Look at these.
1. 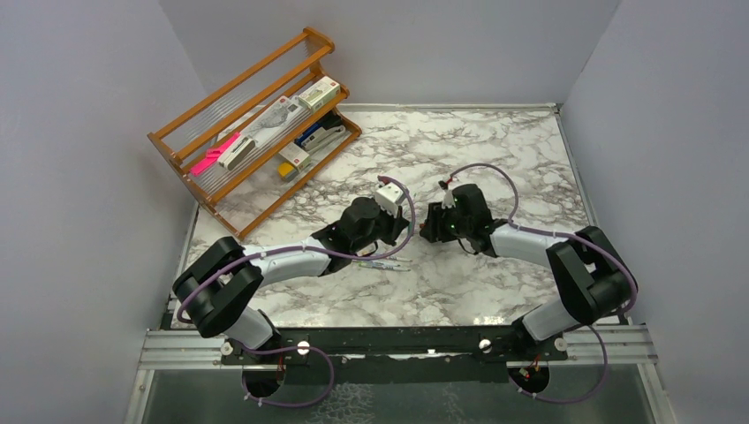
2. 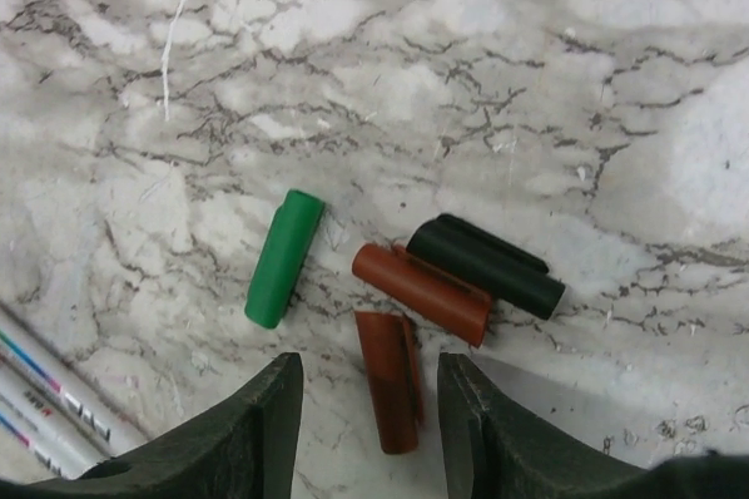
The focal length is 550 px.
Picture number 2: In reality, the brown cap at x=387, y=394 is 0.6 inches wide.
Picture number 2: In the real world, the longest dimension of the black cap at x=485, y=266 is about 1.6 inches.
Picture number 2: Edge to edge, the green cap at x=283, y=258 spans 0.5 inches.
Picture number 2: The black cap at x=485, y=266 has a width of 0.6 inches.
